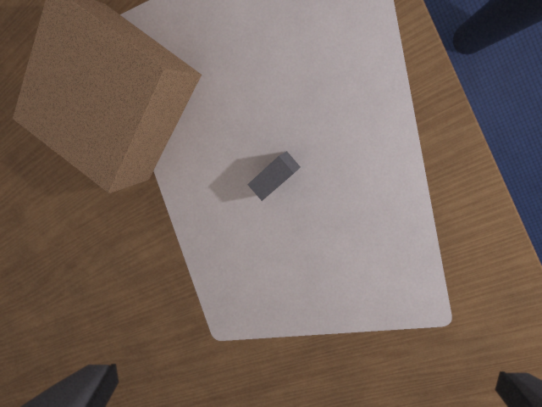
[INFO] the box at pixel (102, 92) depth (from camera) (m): 0.335
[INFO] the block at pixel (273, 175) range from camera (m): 0.349
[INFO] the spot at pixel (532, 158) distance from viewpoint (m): 1.017
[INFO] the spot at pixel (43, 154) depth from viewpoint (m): 0.473
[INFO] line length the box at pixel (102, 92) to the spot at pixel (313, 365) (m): 0.408
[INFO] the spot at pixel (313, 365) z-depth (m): 0.444
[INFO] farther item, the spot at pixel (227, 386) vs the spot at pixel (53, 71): spot at pixel (227, 386)
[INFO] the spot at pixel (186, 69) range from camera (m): 0.353
